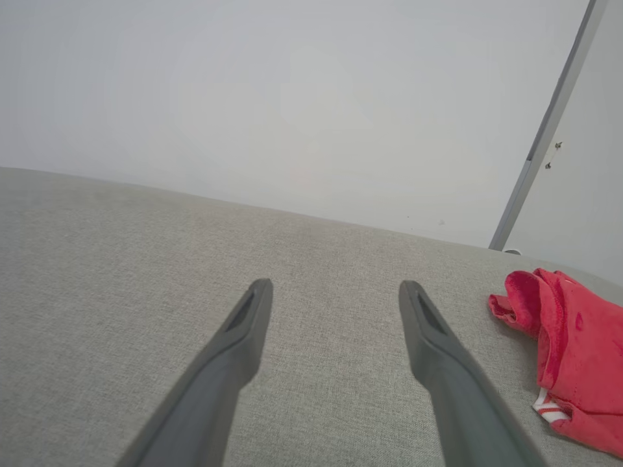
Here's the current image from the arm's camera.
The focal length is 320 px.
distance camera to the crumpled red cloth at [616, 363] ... 204 millimetres.
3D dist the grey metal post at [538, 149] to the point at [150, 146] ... 713 millimetres.
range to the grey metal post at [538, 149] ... 546 millimetres.
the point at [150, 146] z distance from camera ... 619 millimetres.
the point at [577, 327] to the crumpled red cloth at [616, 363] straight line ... 32 millimetres.
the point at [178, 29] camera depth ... 519 millimetres.
